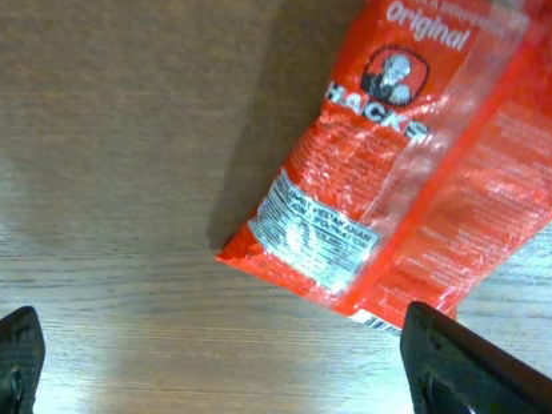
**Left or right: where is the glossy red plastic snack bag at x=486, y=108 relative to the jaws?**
Right.

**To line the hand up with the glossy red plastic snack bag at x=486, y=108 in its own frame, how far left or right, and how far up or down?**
3.1 inches right, 1.3 inches up.

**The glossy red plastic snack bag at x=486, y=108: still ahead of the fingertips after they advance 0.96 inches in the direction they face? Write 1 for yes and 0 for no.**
1

